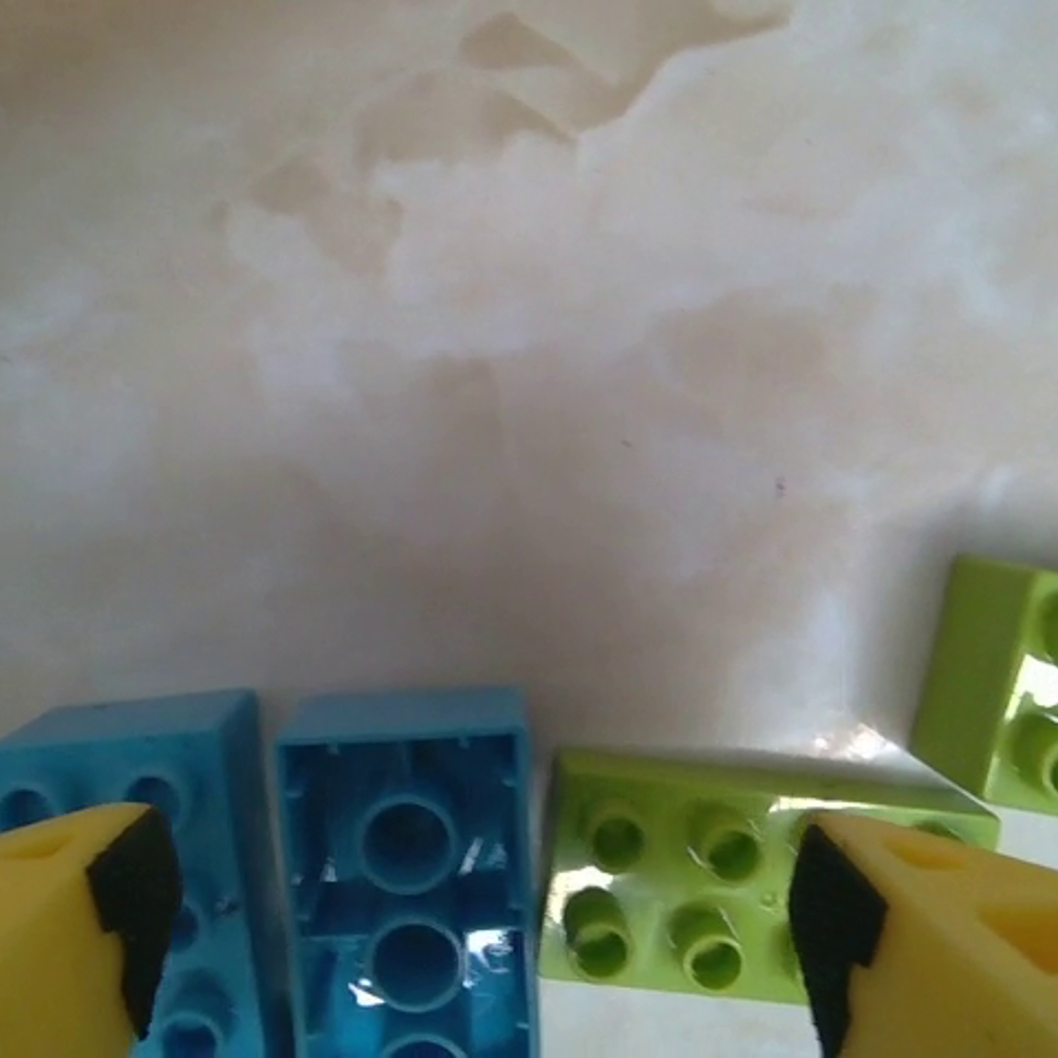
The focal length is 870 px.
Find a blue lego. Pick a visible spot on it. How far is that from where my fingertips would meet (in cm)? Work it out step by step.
Where the fingertips would meet: pixel (482, 852), depth: about 9.4 cm
Blue lego: pixel (404, 805), depth: about 11.5 cm
Forward = object depth - fingertip depth = 11.5 - 9.4 = 2.1 cm
Right of the fingertips: about -1.0 cm
Down from the fingertips: about 0.1 cm
Total distance = sqrt(forward^2 + right^2 + down^2) = sqrt(2.1^2 + (-1.0)^2 + 0.1^2) = 2.3 cm
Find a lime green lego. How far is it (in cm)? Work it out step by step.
Position in the image: (673, 849)
Edges: (759, 997), (779, 759)
Span in the image = sqrt((779 - 759)^2 + (997 - 759)^2) = 239 px
True span: about 3.4 cm
Distance from the camera = focal length * true span / span in the image = 870 * 3.4 / 239 = 12.4 cm
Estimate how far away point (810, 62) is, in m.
0.12
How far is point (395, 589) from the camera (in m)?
0.13
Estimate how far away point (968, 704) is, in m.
0.12
